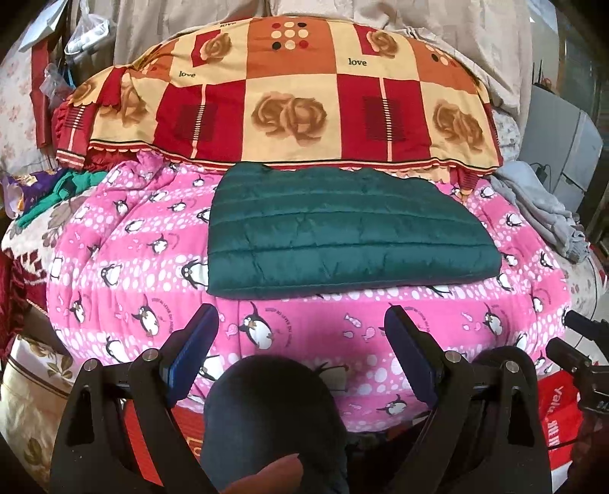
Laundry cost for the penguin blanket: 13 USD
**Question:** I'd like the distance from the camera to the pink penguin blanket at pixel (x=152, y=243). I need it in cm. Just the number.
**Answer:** 36.2

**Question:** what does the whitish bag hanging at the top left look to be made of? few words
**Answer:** thin plastic

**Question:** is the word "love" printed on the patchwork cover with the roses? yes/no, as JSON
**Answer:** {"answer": "yes"}

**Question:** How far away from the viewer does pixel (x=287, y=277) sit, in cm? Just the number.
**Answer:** 26.5

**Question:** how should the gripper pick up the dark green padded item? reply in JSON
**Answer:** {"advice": "pinch a good fold of the padding near one edge, lift slowly, and avoid snagging the blanket underneath"}

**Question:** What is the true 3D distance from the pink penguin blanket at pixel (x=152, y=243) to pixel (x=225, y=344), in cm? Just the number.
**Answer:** 23.9

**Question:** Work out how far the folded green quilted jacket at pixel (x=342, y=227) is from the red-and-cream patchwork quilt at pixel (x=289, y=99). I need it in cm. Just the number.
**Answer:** 49.0

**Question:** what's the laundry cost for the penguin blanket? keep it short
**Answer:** 13 USD

